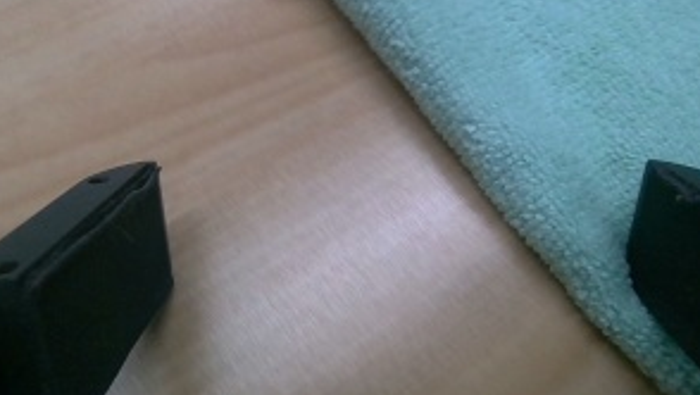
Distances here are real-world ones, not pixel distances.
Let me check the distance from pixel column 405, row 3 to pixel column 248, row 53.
3.8 cm
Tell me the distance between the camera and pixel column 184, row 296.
9.8 cm
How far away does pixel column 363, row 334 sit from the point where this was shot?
9.5 cm
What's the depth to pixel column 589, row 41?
10.6 cm
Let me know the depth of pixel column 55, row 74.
11.8 cm
